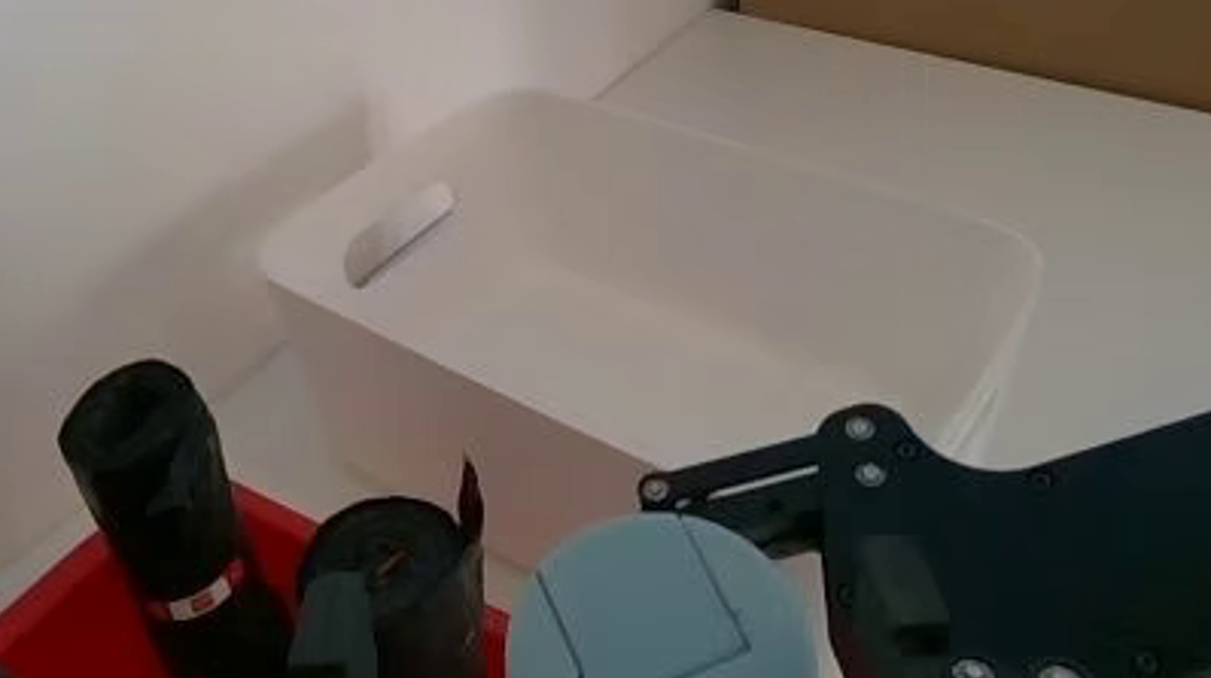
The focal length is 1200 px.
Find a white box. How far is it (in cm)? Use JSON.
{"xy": [576, 296], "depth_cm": 66.2}
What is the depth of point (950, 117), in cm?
81.8
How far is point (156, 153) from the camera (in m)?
0.55
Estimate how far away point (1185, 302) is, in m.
0.65
